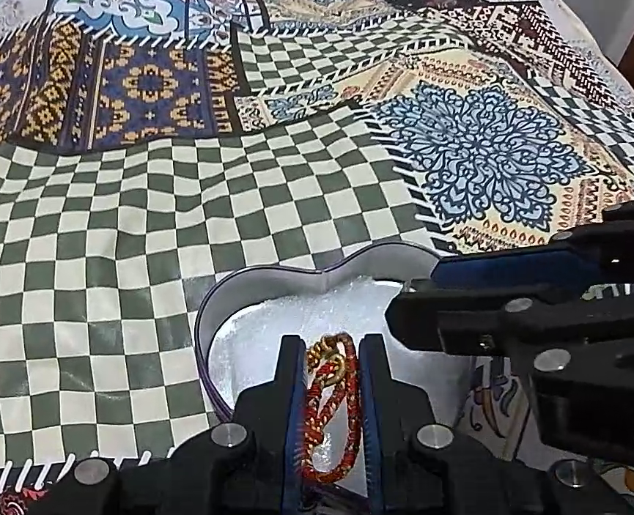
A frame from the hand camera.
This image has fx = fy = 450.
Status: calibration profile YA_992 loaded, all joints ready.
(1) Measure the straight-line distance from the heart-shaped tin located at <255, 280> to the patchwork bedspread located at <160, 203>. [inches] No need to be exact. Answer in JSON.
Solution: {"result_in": 3}
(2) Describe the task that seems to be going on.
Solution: The gripper seems to be putting a braided loop into a container or taking it out.
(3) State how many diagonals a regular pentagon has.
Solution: A regular pentagon has five diagonals.
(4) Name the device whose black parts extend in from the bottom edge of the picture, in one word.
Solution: Gripper
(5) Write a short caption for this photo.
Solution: A robotic gripper holds a red and gold braided loop above a heart-shaped container on a patchwork-patterned cloth.
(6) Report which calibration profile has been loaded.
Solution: The loaded calibration profile is YA_992.
